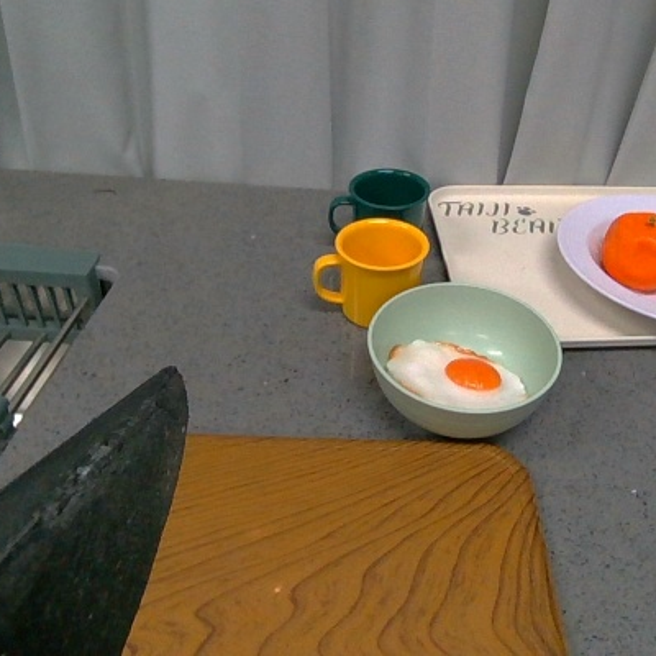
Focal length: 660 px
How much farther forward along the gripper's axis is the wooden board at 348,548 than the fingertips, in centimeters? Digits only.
16.4

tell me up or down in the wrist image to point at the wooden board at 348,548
down

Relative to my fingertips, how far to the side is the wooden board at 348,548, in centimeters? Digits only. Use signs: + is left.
3.5

